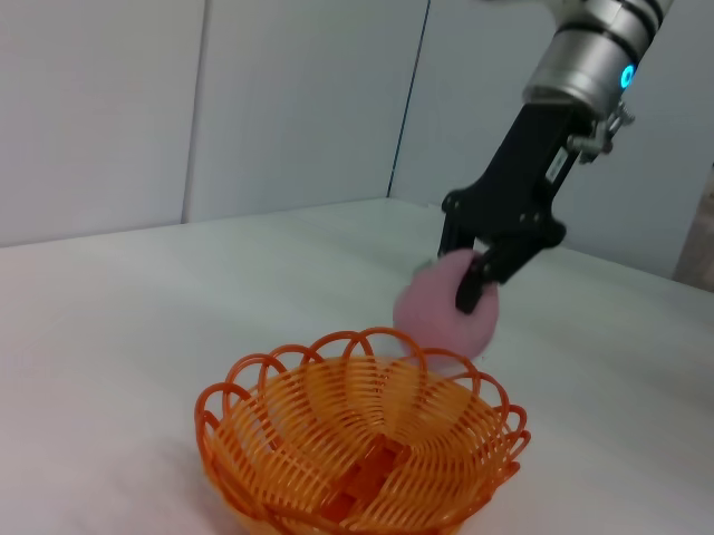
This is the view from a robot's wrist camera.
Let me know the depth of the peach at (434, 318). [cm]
36.8
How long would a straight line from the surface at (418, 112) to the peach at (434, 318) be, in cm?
53.0
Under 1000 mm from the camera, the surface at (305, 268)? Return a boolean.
True
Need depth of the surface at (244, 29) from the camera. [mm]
590
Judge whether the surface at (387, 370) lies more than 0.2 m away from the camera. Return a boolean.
True
